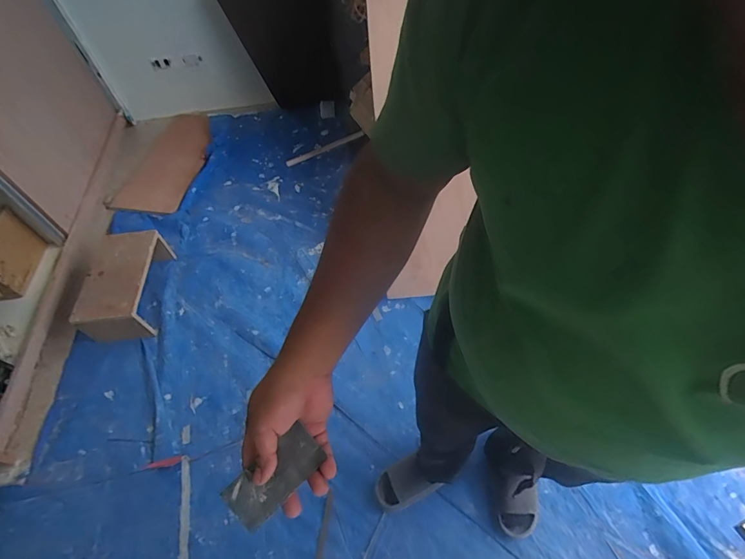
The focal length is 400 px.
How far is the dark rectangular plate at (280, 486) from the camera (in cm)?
41.5
